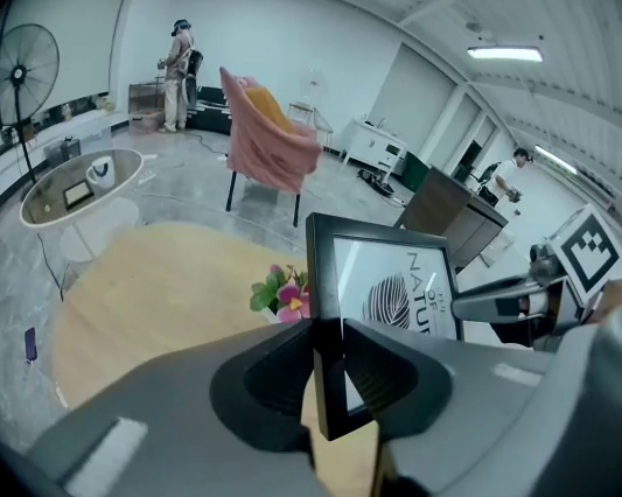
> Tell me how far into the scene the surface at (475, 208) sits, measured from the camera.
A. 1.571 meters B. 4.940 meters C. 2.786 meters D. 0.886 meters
D.
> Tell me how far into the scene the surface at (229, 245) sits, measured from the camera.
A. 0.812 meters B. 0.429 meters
B.
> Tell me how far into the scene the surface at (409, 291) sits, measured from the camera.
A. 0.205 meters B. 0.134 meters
B.
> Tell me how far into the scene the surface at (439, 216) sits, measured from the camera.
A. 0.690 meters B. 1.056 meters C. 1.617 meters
B.
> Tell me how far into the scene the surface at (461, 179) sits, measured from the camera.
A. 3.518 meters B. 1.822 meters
A.
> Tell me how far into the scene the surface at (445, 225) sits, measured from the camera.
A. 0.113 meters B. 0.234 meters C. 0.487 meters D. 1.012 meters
D.
